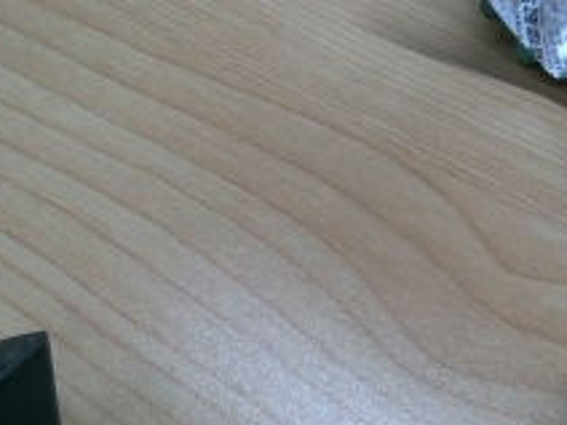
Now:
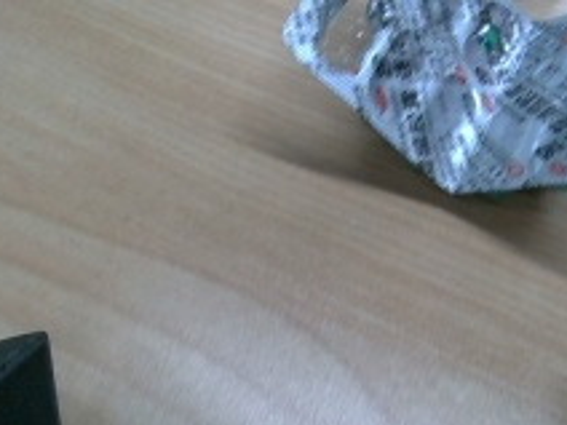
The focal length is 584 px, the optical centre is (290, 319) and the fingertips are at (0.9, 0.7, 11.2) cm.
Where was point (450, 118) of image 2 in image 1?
[559, 19]
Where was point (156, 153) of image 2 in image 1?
[292, 33]
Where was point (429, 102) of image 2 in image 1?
[543, 2]
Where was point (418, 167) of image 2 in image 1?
[529, 51]
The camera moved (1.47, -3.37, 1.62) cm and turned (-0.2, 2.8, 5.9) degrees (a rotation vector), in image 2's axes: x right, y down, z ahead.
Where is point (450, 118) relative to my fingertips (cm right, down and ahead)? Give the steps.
In image 1: (559, 19)
Lens distortion: small
Corrected for the turn = (559, 19) rotated by (0.2, -2.8, -5.9) degrees = (494, -2)
Disparity in y = -2 − 118 = -120 px
Pixels from centre = -2 − 319 = -321 px
Depth = (focal length × move down − pixels from centre × move ahead) ÷ disparity = (584 × (-3.37) − (-321) × 1.62) ÷ (-120) = (-1968.08 − (-520.02)) ÷ (-120) = -1448.06 ÷ (-120) = 12.1 cm
Right of the camera = (x − centre x) × depth ÷ focal length = (450 − 290) × 12.1 ÷ 584 = 3.3 cm
Down from the camera = (y − centre y) × depth ÷ focal length = (118 − 319) × 12.1 ÷ 584 = -4.2 cm
From the fingertips = (right, down, depth) − fingertips = (3.3, -4.2, 12.1) − (0.9, 0.7, 11.2) = (2.4, -4.9, 0.9) cm
Between the fingers? no
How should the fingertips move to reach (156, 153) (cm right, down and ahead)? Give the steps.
In image 1: (292, 33)
Lens distortion: small
Corrected for the turn = (292, 33) rotated by (0.2, -2.8, -5.9) degrees = (234, 33)
Disparity in y = 33 − 153 = -120 px
Pixels from centre = 33 − 319 = -286 px
Depth = (focal length × move down − pixels from centre × move ahead) ÷ disparity = (584 × (-3.37) − (-286) × 1.62) ÷ (-120) = (-1968.08 − (-463.32)) ÷ (-120) = -1504.76 ÷ (-120) = 12.5 cm
Right of the camera = (x − centre x) × depth ÷ focal length = (156 − 290) × 12.5 ÷ 584 = -2.9 cm
Down from the camera = (y − centre y) × depth ÷ focal length = (153 − 319) × 12.5 ÷ 584 = -3.6 cm
From the fingertips = (right, down, depth) − fingertips = (-2.9, -3.6, 12.5) − (0.9, 0.7, 11.2) = (-3.8, -4.3, 1.3) cm
Between the fingers? no
